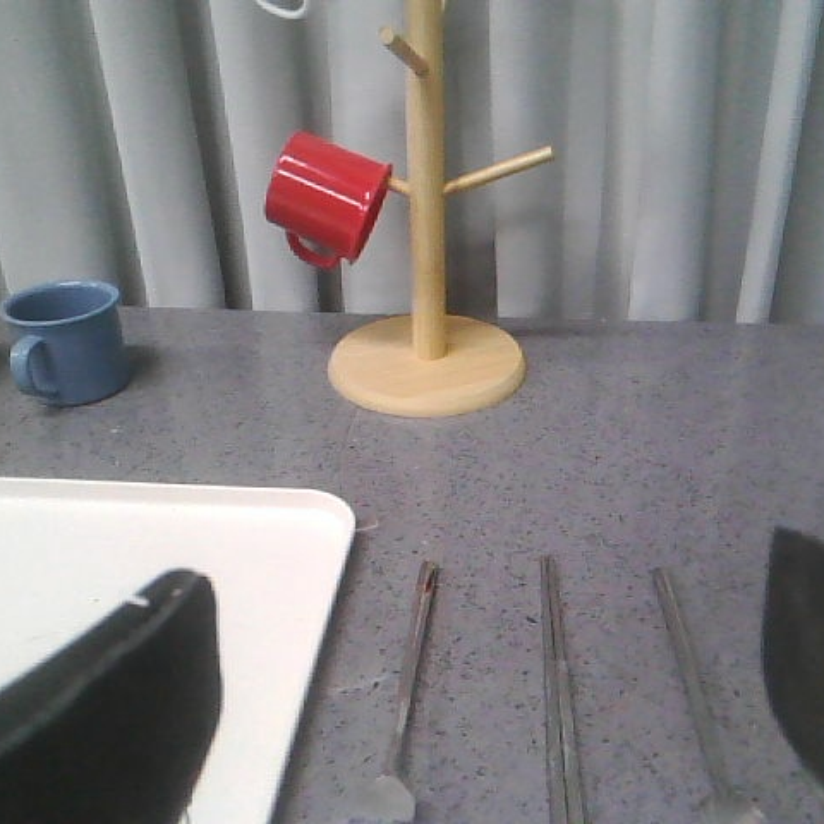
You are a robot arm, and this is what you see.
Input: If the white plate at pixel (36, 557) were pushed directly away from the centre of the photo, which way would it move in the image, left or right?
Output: left
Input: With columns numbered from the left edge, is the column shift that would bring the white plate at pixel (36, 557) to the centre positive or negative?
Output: positive
